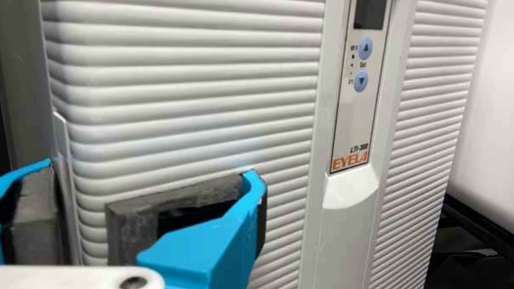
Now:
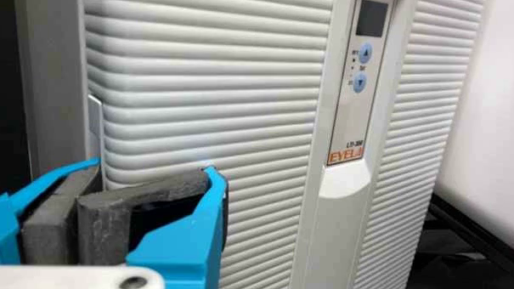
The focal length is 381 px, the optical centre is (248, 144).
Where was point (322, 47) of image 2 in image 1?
[317, 44]
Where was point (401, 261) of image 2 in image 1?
[416, 268]
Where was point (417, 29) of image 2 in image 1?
[420, 19]
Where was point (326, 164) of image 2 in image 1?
[329, 172]
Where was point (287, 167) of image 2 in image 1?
[286, 179]
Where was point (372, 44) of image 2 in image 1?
[372, 38]
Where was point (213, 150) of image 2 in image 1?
[200, 166]
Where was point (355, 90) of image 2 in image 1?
[356, 89]
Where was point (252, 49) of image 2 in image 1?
[238, 50]
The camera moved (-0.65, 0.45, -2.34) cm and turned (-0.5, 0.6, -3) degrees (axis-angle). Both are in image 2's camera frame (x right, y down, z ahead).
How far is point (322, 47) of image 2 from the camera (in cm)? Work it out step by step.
Same point in image 1: (317, 44)
Lens distortion: small
Corrected for the turn = (317, 44) rotated by (0.5, -0.6, 3) degrees = (318, 44)
Shift in x = 318 - 322 = -4 px, too small to triangulate
Depth ~ 23.2 cm
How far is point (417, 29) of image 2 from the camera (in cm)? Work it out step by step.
Same point in image 1: (420, 19)
Lens distortion: small
Corrected for the turn = (420, 19) rotated by (0.5, -0.6, 3) degrees = (422, 25)
Shift in x = 422 - 417 = 5 px, too small to triangulate
Depth ~ 29.0 cm
